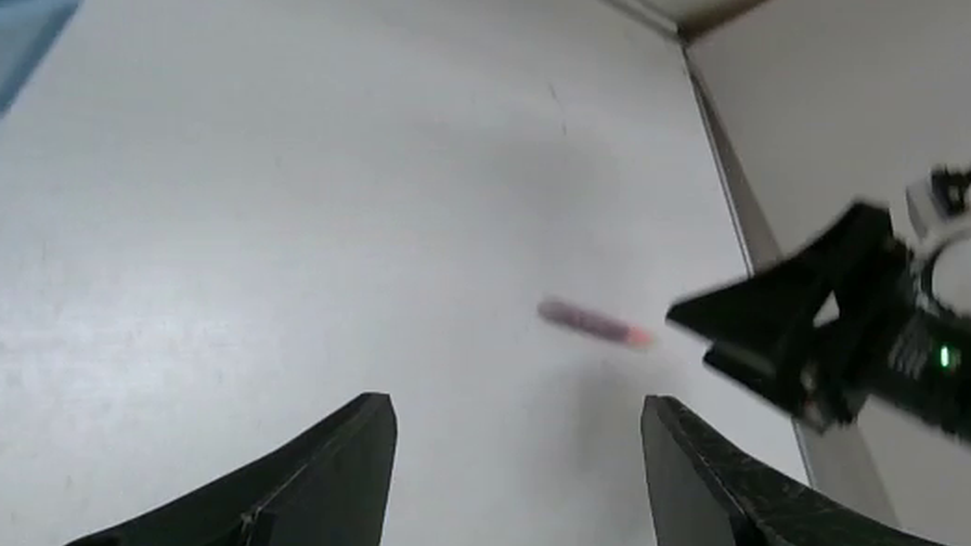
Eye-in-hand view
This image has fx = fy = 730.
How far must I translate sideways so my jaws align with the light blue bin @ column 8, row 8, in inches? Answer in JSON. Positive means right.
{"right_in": -5.3}

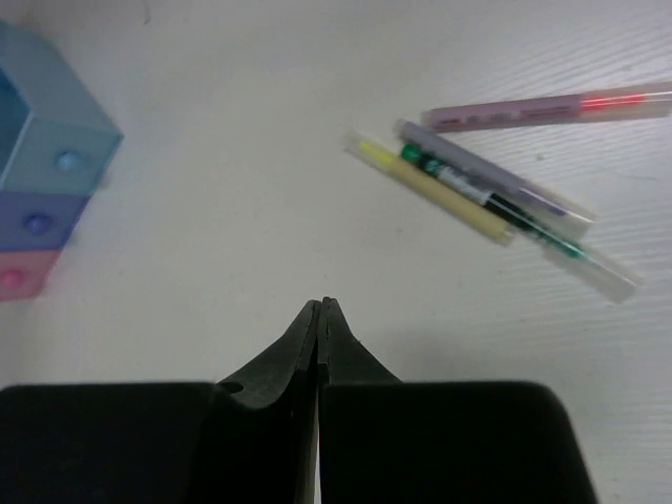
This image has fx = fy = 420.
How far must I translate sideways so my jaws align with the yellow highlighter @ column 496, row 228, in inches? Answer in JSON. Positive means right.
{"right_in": 3.6}

